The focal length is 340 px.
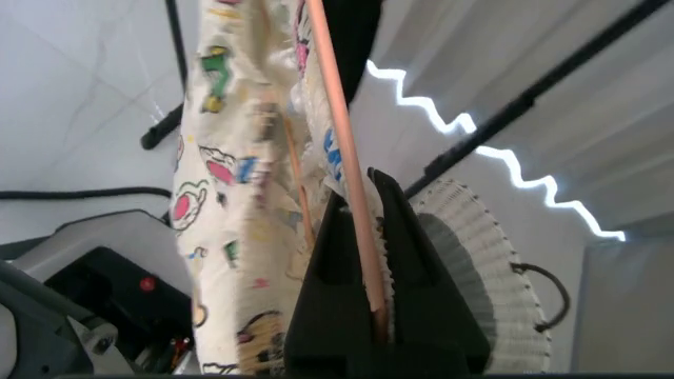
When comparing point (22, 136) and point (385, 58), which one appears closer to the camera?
point (22, 136)

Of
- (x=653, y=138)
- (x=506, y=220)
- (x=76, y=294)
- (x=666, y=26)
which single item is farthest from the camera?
(x=506, y=220)

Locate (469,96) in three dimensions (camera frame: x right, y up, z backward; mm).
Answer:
(527, 365, -1327)

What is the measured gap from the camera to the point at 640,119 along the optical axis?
41.27 inches

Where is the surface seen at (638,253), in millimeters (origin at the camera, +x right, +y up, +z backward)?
(1133, -238, -1244)

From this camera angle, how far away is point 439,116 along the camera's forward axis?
1405 millimetres

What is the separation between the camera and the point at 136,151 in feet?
3.422

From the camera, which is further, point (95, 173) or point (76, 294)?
point (95, 173)

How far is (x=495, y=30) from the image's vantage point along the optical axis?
1.080 m

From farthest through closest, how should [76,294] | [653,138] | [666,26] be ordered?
[653,138], [666,26], [76,294]

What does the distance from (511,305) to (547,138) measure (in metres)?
0.794

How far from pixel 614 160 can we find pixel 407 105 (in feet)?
2.535

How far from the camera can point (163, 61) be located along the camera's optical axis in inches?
46.14

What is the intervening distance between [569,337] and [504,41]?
1082 millimetres

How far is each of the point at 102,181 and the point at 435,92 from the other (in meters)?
1.207

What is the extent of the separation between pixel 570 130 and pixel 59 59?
1743 mm

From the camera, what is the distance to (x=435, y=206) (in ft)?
2.851

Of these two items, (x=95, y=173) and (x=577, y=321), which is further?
(x=577, y=321)

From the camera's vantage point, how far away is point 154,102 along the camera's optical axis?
3.653 ft

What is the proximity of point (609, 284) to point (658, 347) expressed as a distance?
0.918ft

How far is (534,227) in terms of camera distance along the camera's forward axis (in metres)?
1.380

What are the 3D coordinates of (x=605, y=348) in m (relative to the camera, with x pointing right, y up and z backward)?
(0.921, -0.545, -1.137)

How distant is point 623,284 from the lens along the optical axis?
1.219m
